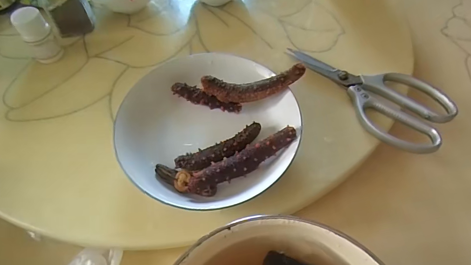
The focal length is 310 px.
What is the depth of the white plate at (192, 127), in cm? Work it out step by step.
Edge pixels: (113, 129), (303, 129)
Actual size ≈ 19.9 cm
Size in pixels = 303 - 113 = 190 px
Distance = focal length · actual size / size in pixels = 310 · 19.9 / 190 = 32.5 cm
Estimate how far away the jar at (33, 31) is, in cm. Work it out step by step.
Edge pixels: (19, 8), (54, 61)
Actual size ≈ 8.2 cm
Size in pixels = √((54 - 19)² + (61 - 8)²) = 64 px
Distance = focal length · actual size / size in pixels = 310 · 8.2 / 64 = 39.7 cm
